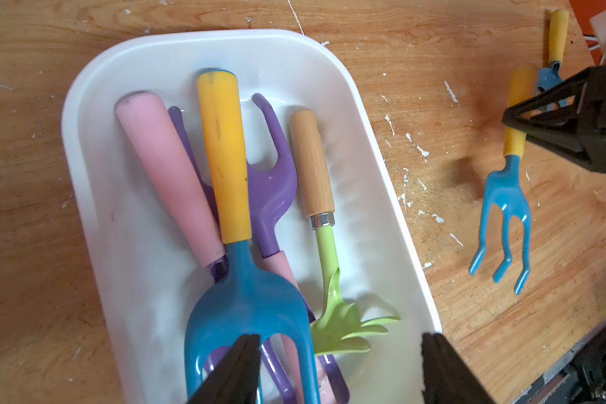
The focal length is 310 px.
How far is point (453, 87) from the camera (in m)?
0.365
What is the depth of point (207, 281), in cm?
20.5
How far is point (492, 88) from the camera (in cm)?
39.6
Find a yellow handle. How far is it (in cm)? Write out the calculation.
Pixel: (217, 84)
Endpoints: (215, 71), (239, 241)
Apparent span = √((239 - 215)² + (241 - 71)²) = 172 px
Real span ≈ 10.0 cm
Depth = focal length × real span / apparent span = 310 × 10.0 / 172 = 18.0 cm
